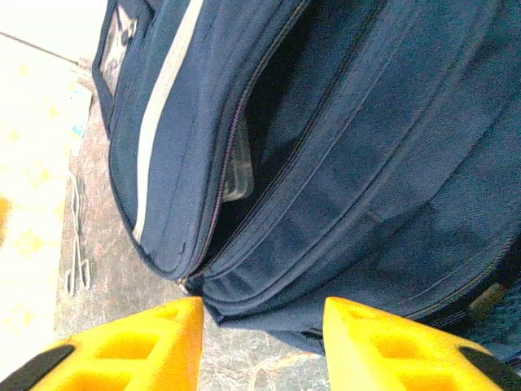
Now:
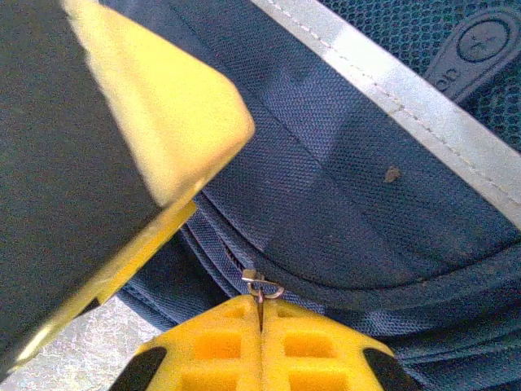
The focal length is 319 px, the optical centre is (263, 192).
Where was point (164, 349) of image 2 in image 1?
on the gripper
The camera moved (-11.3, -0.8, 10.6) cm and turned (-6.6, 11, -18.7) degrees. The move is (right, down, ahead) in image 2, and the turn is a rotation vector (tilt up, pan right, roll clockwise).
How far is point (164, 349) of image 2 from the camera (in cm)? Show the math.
Same point in image 1: it moves with the camera, so can't triangulate
Depth by eye ≈ 6.3 cm
